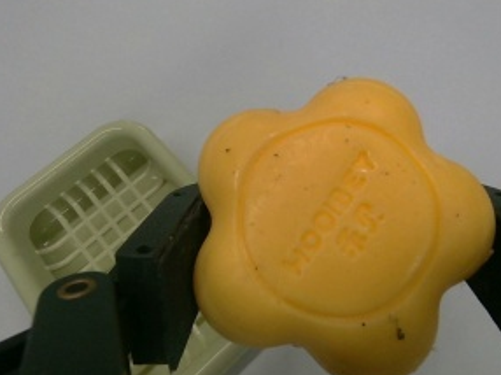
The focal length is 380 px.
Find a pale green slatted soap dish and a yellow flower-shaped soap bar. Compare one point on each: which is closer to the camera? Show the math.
Pale green slatted soap dish: pixel (69, 216), depth ~ 18.4 cm
Yellow flower-shaped soap bar: pixel (354, 225), depth ~ 6.7 cm
Comparison: 6.7 < 18.4
Closer to the camera: yellow flower-shaped soap bar
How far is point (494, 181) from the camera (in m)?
0.197
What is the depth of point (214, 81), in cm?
22.7
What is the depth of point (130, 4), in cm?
25.2
